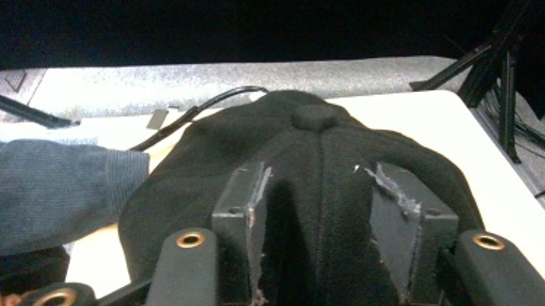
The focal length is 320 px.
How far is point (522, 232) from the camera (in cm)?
40.6
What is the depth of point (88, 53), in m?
1.268
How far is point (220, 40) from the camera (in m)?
1.279
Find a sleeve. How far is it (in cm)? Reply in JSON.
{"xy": [57, 187], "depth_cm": 33.8}
